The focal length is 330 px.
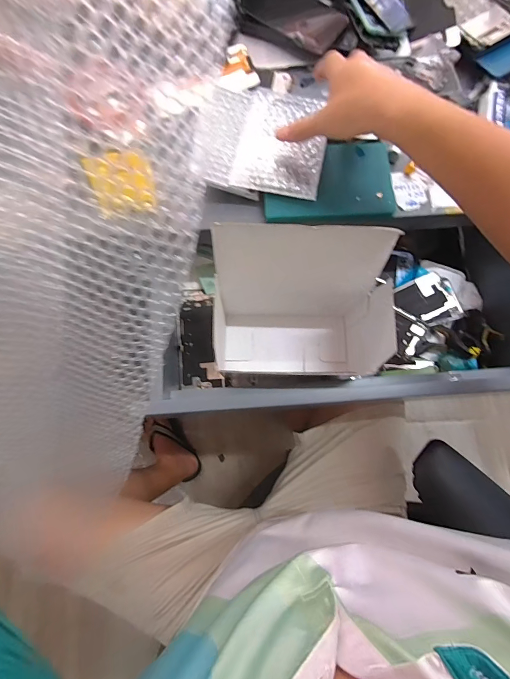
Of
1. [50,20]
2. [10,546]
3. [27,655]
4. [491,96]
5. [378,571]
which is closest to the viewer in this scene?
[50,20]

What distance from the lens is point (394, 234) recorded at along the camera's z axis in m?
0.338

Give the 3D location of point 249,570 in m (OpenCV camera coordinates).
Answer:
(-0.006, 0.262, 0.374)

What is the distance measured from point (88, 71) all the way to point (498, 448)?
4.206 feet

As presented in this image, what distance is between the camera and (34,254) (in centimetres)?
24.4

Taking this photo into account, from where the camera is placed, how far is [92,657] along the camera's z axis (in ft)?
3.045

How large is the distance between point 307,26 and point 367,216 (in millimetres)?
316

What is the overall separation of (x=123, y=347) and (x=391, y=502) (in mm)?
483

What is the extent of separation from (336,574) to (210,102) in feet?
1.846

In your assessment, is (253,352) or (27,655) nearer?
(27,655)

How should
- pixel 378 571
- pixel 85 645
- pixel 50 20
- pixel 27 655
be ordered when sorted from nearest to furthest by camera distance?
pixel 50 20, pixel 27 655, pixel 378 571, pixel 85 645

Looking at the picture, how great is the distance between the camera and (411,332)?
530mm

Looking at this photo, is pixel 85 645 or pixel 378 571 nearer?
pixel 378 571

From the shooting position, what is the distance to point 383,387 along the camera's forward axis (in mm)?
447

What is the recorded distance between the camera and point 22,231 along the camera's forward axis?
0.759 feet

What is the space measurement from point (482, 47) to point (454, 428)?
958 mm

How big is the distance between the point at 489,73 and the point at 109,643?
1546 mm

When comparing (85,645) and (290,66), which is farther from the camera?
(85,645)

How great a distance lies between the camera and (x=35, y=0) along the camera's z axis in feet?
0.520

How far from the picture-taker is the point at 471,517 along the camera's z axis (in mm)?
465

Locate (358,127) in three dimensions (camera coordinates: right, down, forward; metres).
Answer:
(0.105, -0.216, 0.336)

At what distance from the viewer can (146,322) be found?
280mm

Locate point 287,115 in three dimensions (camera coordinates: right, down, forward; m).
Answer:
(0.044, -0.302, 0.443)
